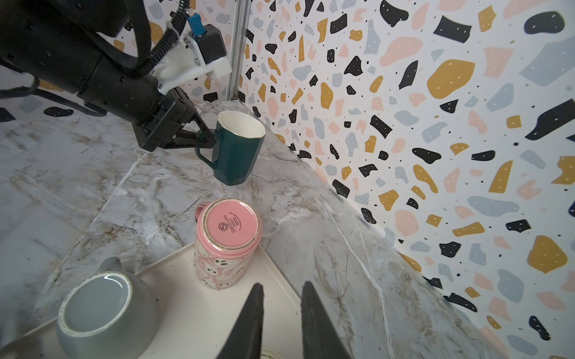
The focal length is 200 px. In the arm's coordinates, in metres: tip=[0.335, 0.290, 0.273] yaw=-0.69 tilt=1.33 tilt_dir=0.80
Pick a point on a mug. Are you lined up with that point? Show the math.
Mug: pixel (230, 136)
Spot straight below the gripper: below the picture
Offset right in the picture ≈ -0.054 m
Offset up in the picture ≈ 0.240 m
Picture right, in the arm's axes = (cos(yaw), sin(yaw)) = (cos(-0.69), sin(-0.69)) = (0.771, -0.637)
Picture up, in the arm's axes = (-sin(yaw), cos(yaw)) = (0.637, 0.771)
Move = offset right * picture right + offset up * picture up = -0.054 * (0.771, -0.637) + 0.240 * (0.637, 0.771) = (0.111, 0.219) m
Target = tip + move = (0.335, 0.290) + (0.111, 0.219) = (0.446, 0.509) m
Distance to move = sqrt(0.111^2 + 0.219^2) = 0.246 m
Lined up (within 0.02 m)? 0.246 >= 0.02, so no
